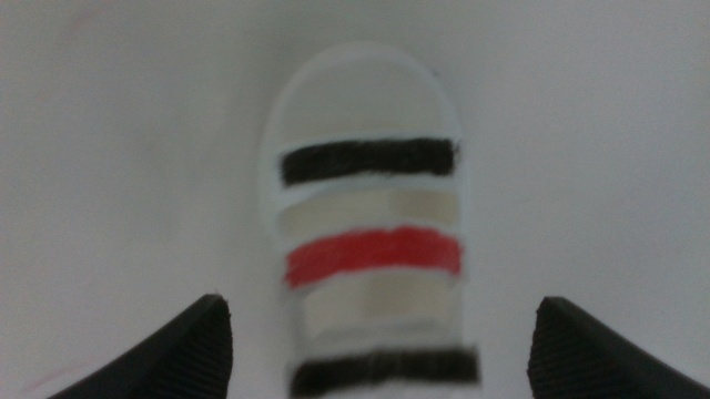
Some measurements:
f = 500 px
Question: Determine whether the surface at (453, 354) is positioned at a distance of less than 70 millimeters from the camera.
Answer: Nope.

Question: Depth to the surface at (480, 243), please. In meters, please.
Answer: 0.167 meters from the camera.

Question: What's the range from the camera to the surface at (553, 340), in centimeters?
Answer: 10.8 centimeters or so.

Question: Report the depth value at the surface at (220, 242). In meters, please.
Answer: 0.166 meters or so.

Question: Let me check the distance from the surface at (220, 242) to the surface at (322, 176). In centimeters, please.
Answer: ~5.3 centimeters

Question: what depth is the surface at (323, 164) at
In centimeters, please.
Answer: I'd estimate 13.3 centimeters.

